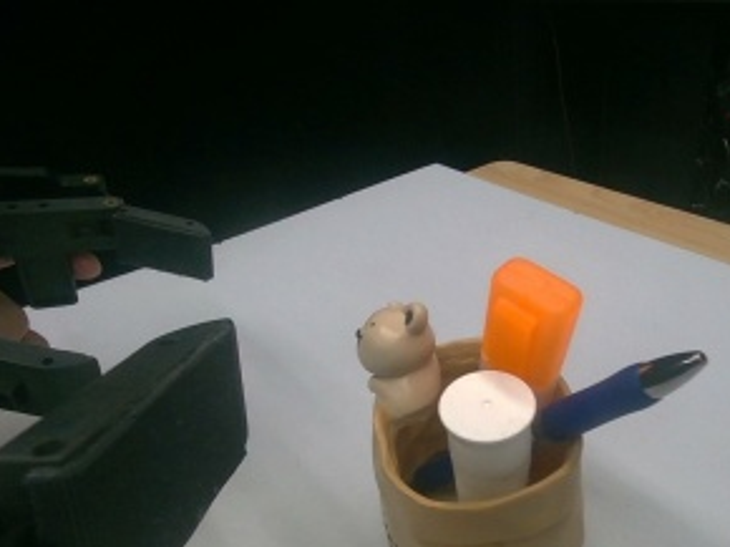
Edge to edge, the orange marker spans 2.5 cm.
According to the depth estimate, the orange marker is 15.4 cm from the camera.
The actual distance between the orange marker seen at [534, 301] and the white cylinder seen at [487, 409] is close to 3.3 cm.
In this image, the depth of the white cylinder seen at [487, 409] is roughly 15.1 cm.
